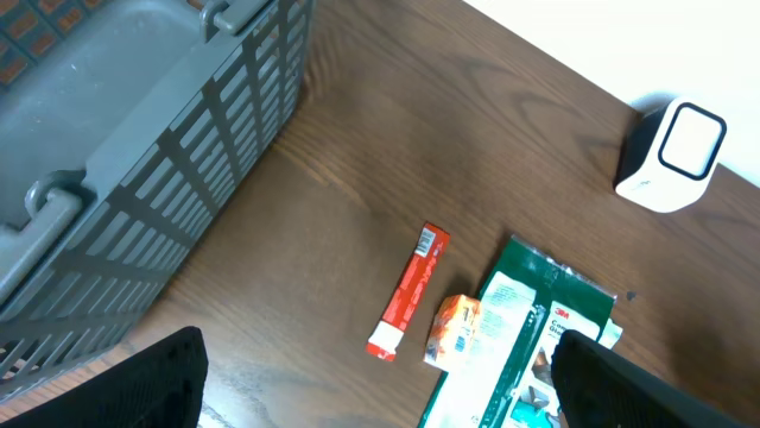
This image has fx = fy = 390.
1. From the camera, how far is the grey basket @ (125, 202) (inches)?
About 8.0 in
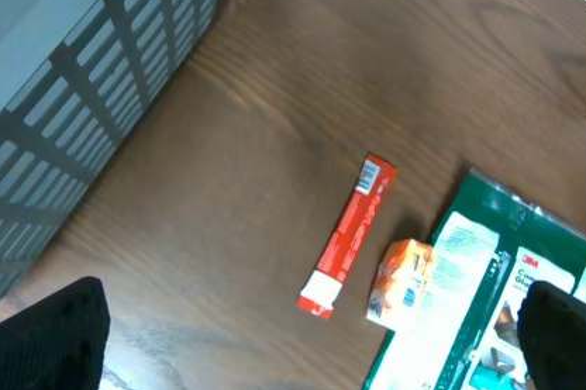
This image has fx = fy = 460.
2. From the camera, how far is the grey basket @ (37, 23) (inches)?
About 7.7 in
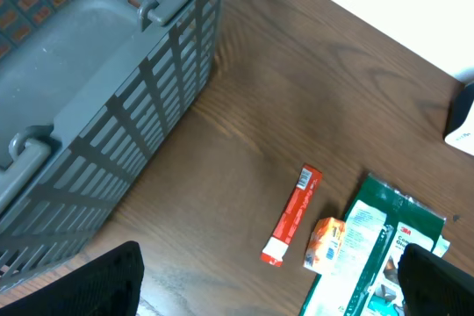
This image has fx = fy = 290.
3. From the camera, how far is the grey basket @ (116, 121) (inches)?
About 8.9 in
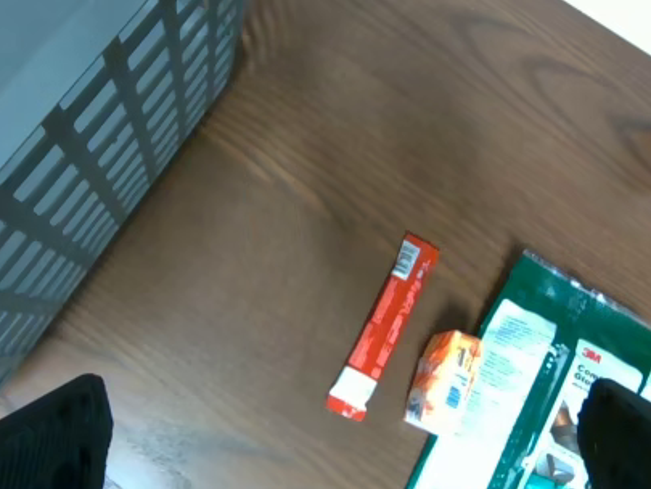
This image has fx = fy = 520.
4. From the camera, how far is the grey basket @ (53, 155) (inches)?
About 8.6 in
